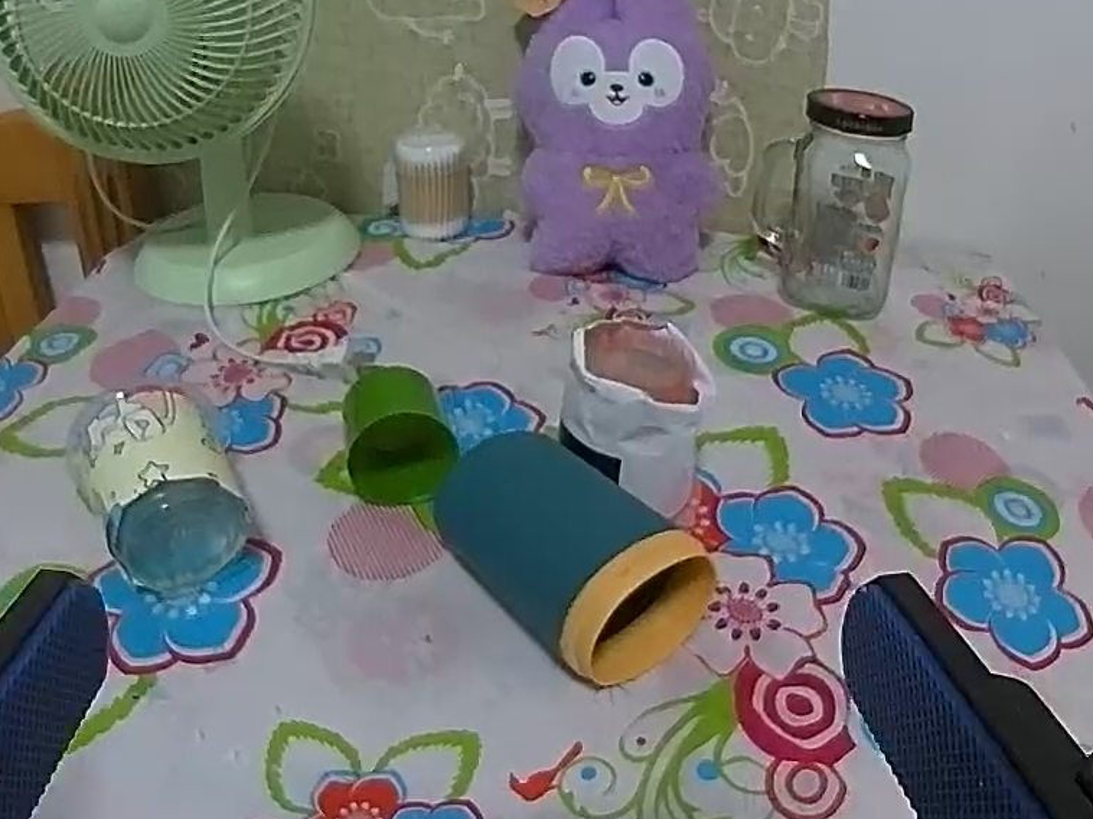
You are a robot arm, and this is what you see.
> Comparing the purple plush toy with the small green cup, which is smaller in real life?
small green cup
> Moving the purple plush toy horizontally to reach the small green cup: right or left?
left
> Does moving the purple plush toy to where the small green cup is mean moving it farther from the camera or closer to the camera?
closer
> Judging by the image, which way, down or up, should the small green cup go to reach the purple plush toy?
up
